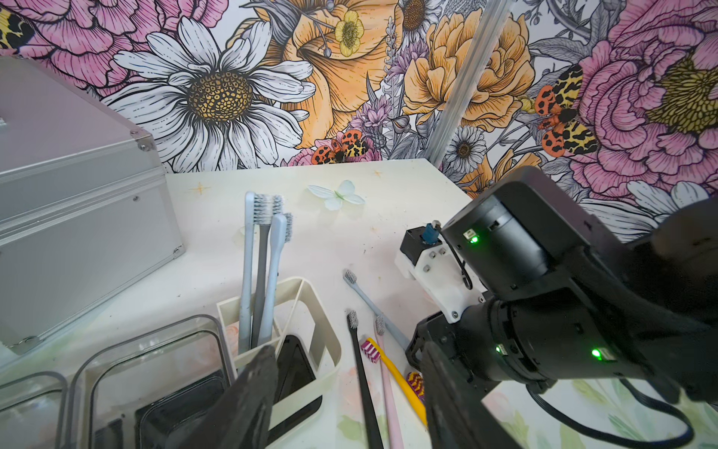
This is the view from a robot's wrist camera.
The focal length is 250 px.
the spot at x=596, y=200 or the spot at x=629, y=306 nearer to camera The spot at x=629, y=306.
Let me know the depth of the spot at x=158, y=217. 28.6 centimetres.
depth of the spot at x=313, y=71 47.7 centimetres.
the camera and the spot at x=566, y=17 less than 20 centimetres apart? Nope.
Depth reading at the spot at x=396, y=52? 53.0 centimetres.
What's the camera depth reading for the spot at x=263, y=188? 48.3 centimetres.
